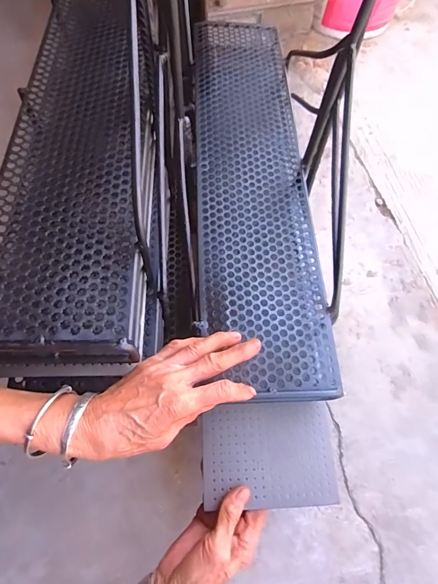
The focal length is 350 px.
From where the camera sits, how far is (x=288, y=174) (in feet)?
1.55

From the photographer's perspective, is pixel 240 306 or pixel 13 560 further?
pixel 13 560

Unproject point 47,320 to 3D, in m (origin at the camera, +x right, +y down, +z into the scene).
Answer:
(-0.142, 0.024, 0.293)

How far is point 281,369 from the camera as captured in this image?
1.196ft

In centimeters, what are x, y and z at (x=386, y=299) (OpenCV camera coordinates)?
(27.4, 1.3, 57.8)

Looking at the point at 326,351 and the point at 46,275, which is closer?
the point at 46,275

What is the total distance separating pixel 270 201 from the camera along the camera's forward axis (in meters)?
0.46

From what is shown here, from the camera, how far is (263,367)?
36.4 centimetres

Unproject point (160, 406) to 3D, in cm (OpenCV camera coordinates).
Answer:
(-4.8, 9.5, 29.2)

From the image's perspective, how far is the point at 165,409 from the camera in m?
0.29

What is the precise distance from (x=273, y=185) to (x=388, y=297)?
280 mm

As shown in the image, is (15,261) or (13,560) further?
(13,560)

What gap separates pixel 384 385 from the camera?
0.52m

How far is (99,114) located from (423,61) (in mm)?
907

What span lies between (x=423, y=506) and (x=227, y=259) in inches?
16.45

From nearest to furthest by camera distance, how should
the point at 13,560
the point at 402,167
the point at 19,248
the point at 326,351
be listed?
the point at 19,248
the point at 326,351
the point at 13,560
the point at 402,167

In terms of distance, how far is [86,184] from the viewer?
35.8 centimetres

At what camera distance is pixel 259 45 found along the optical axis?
0.61 metres

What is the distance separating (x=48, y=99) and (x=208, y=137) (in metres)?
0.20

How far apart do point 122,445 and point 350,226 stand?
0.53m

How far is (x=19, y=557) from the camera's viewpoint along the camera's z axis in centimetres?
44.7

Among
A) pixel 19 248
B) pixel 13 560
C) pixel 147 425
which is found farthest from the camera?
pixel 13 560

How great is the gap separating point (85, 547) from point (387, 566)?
1.232 feet
